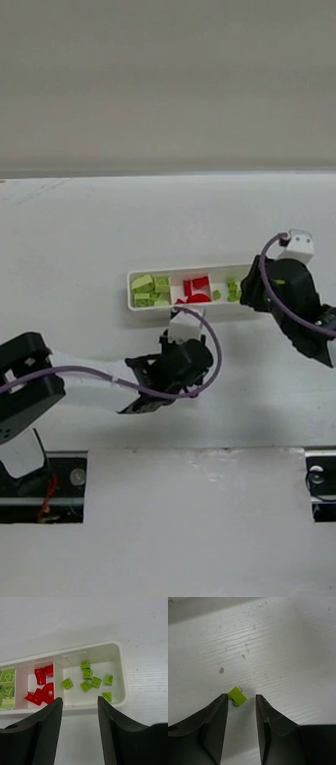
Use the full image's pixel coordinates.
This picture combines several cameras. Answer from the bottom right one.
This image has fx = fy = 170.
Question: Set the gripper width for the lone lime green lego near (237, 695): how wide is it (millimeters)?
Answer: approximately 12 mm

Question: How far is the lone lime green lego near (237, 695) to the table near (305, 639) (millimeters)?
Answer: approximately 90 mm

